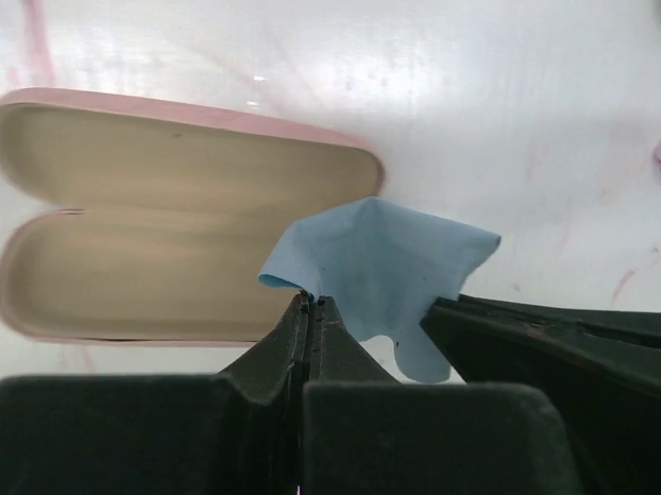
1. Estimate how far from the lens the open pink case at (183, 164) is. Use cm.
The scene depth at the open pink case at (183, 164) is 20.4 centimeters.
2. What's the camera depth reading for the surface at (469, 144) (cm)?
Relative to the camera, the surface at (469, 144) sits at a depth of 24.4 centimeters.
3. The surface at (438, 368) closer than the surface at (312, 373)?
No
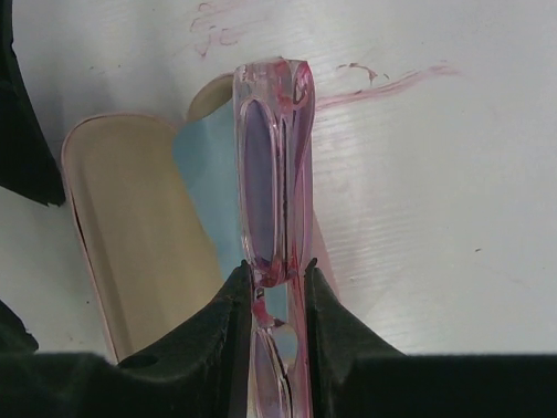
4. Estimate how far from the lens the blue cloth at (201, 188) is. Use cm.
The scene depth at the blue cloth at (201, 188) is 23.1 centimeters.
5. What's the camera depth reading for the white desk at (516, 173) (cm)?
Relative to the camera, the white desk at (516, 173) sits at a depth of 21.9 centimeters.
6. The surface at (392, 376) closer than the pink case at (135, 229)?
Yes
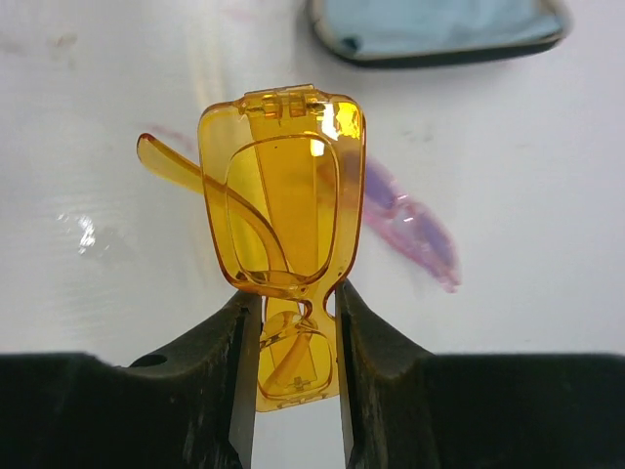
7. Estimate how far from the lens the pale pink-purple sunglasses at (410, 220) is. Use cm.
The scene depth at the pale pink-purple sunglasses at (410, 220) is 27.5 centimeters.
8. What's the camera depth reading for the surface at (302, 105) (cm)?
Relative to the camera, the surface at (302, 105) sits at a depth of 10.7 centimeters.
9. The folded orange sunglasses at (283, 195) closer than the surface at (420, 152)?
Yes
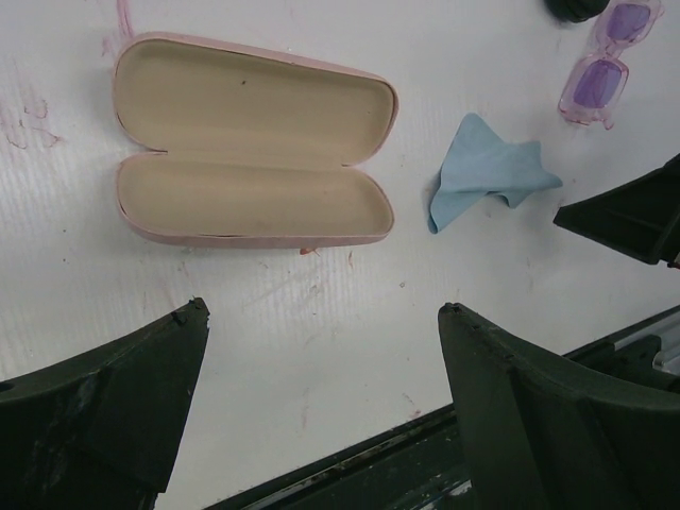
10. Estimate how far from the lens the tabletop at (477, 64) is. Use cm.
The scene depth at the tabletop at (477, 64) is 33.8 centimeters.
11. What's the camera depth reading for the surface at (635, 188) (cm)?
Relative to the camera, the surface at (635, 188) sits at a depth of 29.2 centimeters.
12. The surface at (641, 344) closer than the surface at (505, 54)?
No
